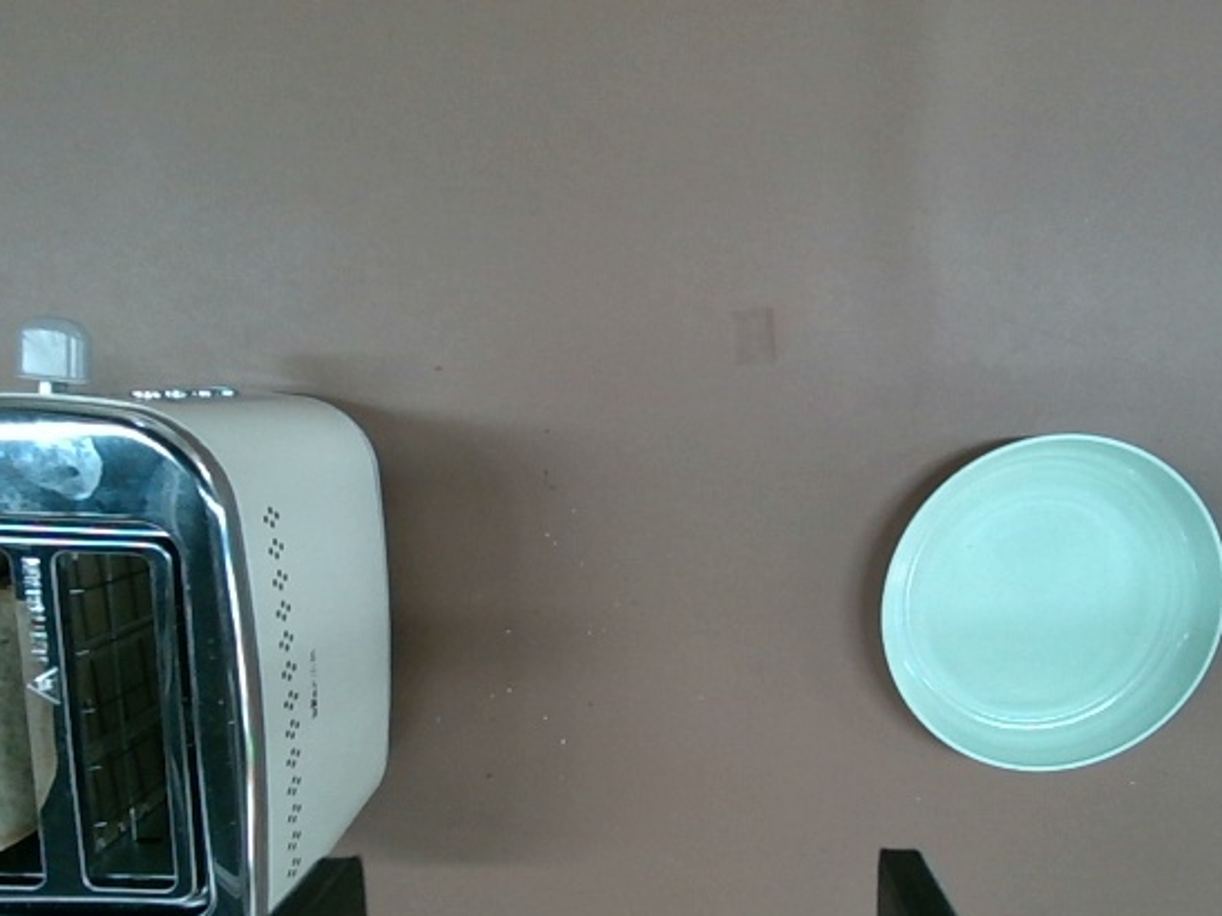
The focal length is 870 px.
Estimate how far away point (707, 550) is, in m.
0.51
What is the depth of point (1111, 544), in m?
0.50
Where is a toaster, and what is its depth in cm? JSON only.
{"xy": [175, 635], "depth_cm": 32.4}
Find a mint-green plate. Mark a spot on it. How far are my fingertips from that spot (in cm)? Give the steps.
Where the fingertips would meet: pixel (627, 873), depth ≈ 16.4 cm
Mint-green plate: pixel (1055, 593), depth ≈ 50.8 cm
Forward = object depth − fingertip depth = 50.8 − 16.4 = 34.4 cm
Right of the fingertips ≈ 23.0 cm
Down from the fingertips ≈ -3.4 cm
Total distance = √(forward² + right² + down²) = √(34.4² + 23.0² + (-3.4)²) = 41.5 cm
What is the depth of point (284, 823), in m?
0.37
